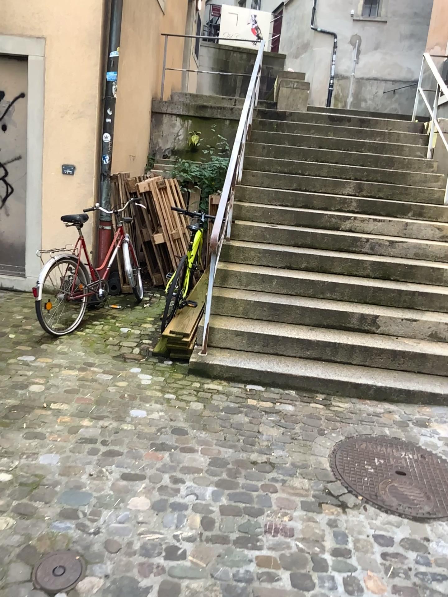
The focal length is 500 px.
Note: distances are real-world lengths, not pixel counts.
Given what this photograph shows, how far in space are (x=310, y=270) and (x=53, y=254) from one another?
2.47 metres

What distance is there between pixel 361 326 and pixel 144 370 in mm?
1769

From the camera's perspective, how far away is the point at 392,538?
2.15m

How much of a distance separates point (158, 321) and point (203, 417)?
1.07 meters

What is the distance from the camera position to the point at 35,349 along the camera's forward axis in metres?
3.65

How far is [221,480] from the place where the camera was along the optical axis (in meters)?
2.42

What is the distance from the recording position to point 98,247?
15.6ft

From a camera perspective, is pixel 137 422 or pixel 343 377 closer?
pixel 137 422

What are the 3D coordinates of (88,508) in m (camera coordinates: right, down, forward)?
(-0.58, 0.93, 2.14)

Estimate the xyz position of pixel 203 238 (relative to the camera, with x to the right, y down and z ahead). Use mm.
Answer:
(-196, -525, 4816)

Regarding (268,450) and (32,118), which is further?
(32,118)

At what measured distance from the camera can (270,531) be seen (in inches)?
83.0

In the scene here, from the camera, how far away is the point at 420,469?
270 cm

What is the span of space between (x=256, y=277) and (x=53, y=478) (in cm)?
256

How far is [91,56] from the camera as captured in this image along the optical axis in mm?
4473

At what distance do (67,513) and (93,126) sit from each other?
3546 millimetres

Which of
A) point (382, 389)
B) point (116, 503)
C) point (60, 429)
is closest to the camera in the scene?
point (116, 503)

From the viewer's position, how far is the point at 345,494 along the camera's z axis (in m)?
2.41

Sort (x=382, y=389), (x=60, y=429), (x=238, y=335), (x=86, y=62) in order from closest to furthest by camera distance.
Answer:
(x=60, y=429)
(x=382, y=389)
(x=238, y=335)
(x=86, y=62)

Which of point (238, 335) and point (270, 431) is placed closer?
point (270, 431)

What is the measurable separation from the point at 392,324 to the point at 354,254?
3.04 feet

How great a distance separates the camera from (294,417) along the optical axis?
3.12 metres

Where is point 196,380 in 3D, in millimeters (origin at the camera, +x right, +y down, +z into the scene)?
(-190, 616, 3463)
